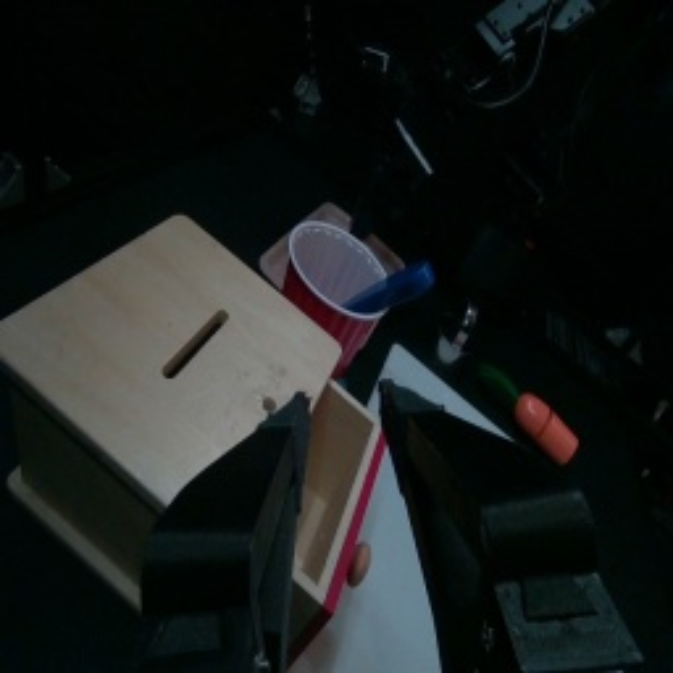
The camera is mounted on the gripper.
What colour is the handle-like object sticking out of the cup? Blue
What distance is the box at 148,369 from the camera at? (Unit: centimetres) Round it. Format: JSON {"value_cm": 22}
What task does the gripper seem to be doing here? It seems to be opening or closing the drawer of the wooden box.
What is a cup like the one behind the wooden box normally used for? Holding drinks
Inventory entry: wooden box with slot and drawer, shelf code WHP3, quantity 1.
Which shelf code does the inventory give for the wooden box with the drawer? The inventory gives the shelf code as WHP3.
How far is the cup at 329,264 from where the picture was taken? (Unit: centimetres) Round it. Format: JSON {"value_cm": 40}
